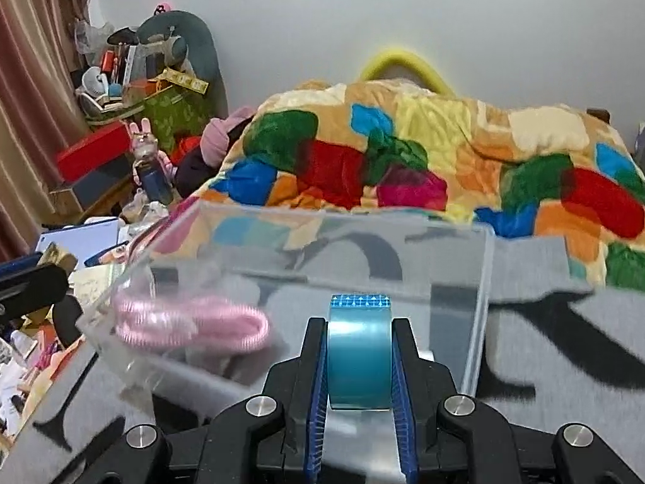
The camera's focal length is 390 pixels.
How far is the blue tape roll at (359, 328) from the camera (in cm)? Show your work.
Physical size: about 3.6 cm
Opposite edges: (359, 295), (359, 409)
Size in the image = 409 - 295 = 114 px
Depth = focal length * physical size / size in the image = 390 * 3.6 / 114 = 12.3 cm
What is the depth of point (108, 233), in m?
0.844
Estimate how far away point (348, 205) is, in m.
0.760
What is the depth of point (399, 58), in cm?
151.7
